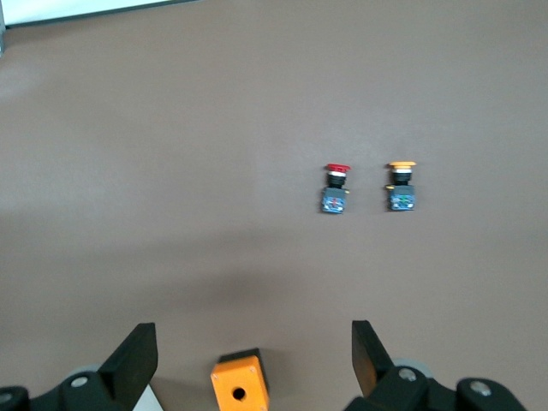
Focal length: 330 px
> Using the camera on my hand, how far up or down is the orange box @ x=237, y=387 from where I point (mm)? Roughly is fine. Use a full sentence.
The up/down move of the end effector in its own frame that lines it up with the orange box @ x=237, y=387 is 257 millimetres down.
> sideways move needed to align with the orange box @ x=237, y=387 (mm)? Roughly is fine. Use a full sentence.
Seen from the wrist camera, the orange box @ x=237, y=387 is offset from the fingertips by 45 millimetres to the left.
> Please state the horizontal and vertical adjustment that aligns the gripper's axis with the red-capped button @ x=336, y=188. Use mm. Roughly is fine. Use a full sentence.
Depth aside, aligning with the red-capped button @ x=336, y=188 needs a move of 109 millimetres to the right and 46 millimetres up.
> would 200 millimetres of forward travel leave the gripper short of the red-capped button @ x=336, y=188
Yep.
> fingertips to the orange box @ x=237, y=387, forward component along the tool axis only (mm)? Roughly is fine. Use a full sentence.
For the fingertips to be even with the orange box @ x=237, y=387, the arm must advance 317 millimetres.
